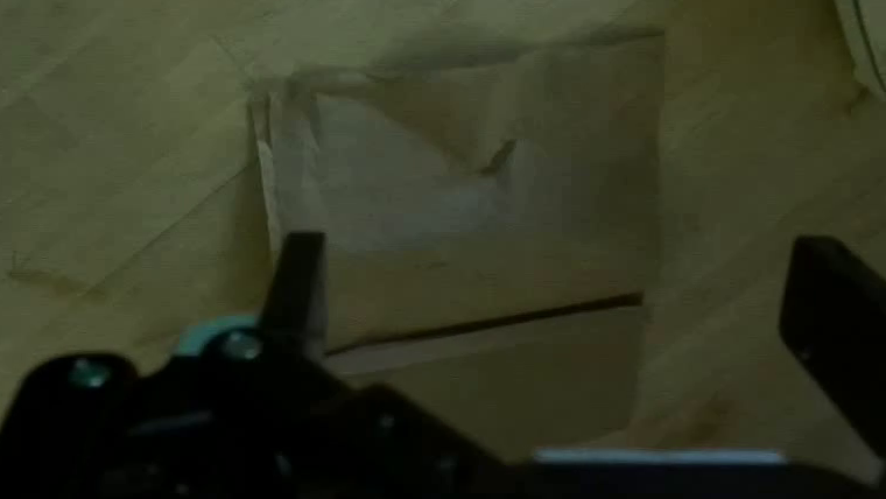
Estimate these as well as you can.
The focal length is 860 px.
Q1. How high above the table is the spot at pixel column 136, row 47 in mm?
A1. 0 millimeters

